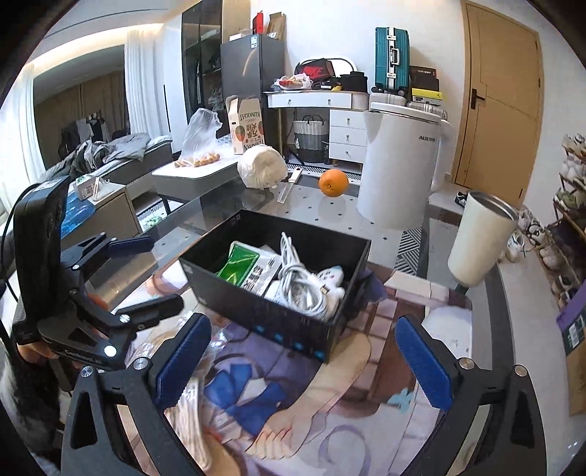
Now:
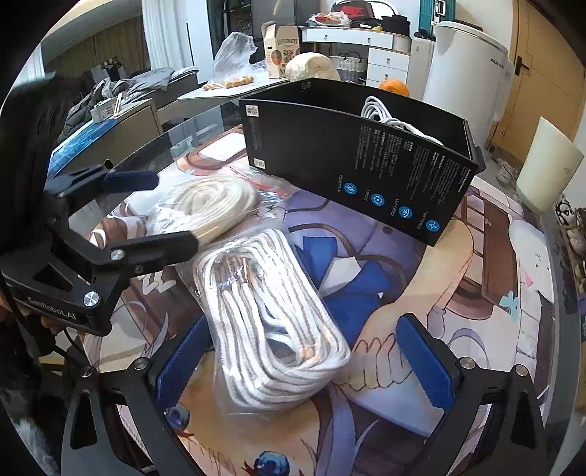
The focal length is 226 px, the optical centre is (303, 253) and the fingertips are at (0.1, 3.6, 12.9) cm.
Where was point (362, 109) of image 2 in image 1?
[280, 243]
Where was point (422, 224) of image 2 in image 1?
[312, 353]
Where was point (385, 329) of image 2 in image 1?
[279, 425]
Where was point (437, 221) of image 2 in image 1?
[321, 351]
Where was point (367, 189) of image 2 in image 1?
[271, 329]
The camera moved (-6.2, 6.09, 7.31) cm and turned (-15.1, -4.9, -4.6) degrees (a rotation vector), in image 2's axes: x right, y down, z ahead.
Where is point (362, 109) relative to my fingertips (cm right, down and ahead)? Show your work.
Same point in image 1: (280, 243)
Lens distortion: too large to triangulate
Depth ≈ 19.9 cm
Right of the camera ≈ 6.2 cm
Down from the camera ≈ -15.4 cm
Offset = (right, down, depth) - fingertips = (6.2, -15.4, 19.9) - (0.1, 3.6, 12.9) = (6.1, -19.0, 7.0) cm
Would the fingertips close on that exact spot? no
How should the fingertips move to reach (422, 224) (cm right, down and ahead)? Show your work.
Same point in image 1: (312, 353)
Lens distortion: too large to triangulate
Depth ≈ 13.8 cm
Right of the camera ≈ 8.1 cm
Down from the camera ≈ -2.0 cm
Offset = (right, down, depth) - fingertips = (8.1, -2.0, 13.8) - (0.1, 3.6, 12.9) = (8.0, -5.6, 0.9) cm
Would the fingertips close on that exact spot? no
